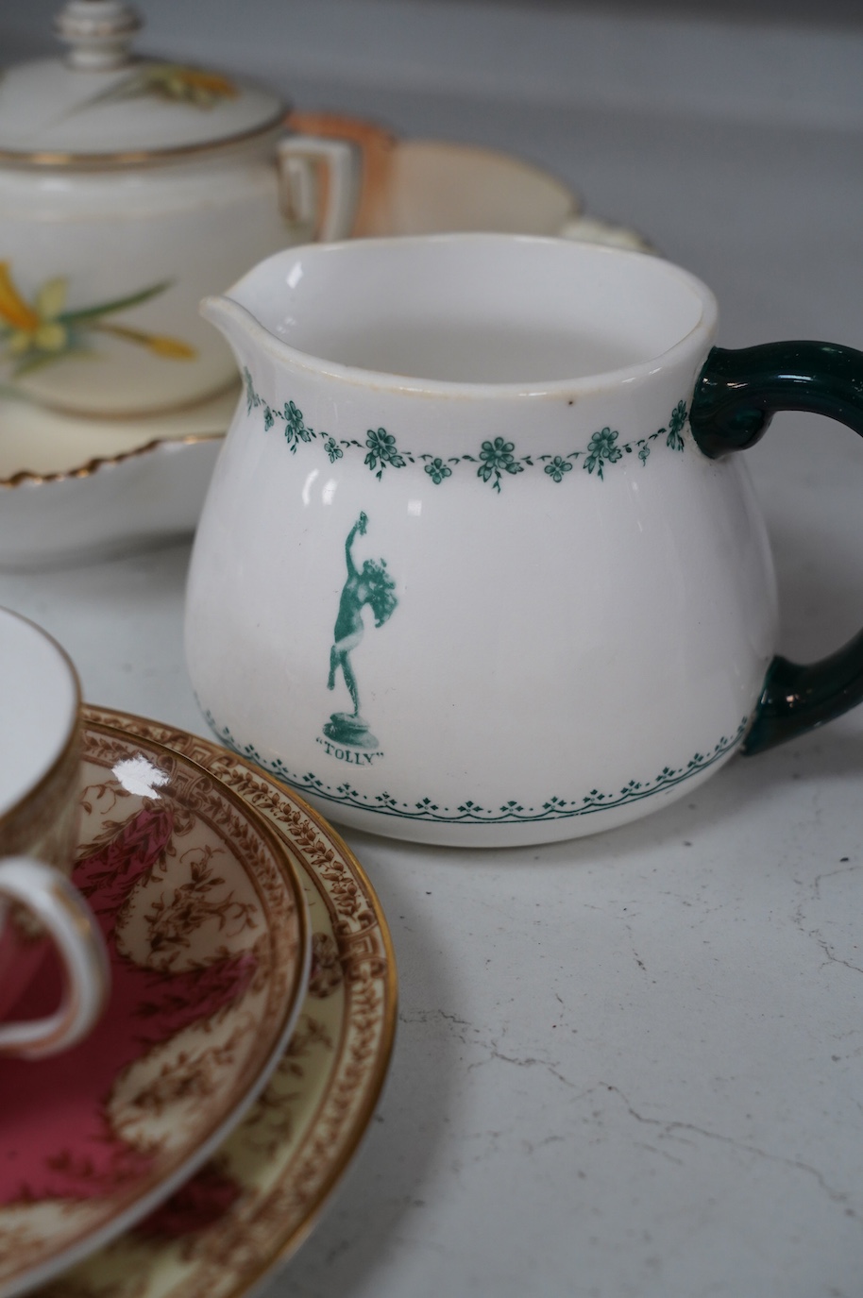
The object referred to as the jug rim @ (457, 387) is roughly 82mm long.
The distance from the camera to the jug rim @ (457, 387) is 303mm.
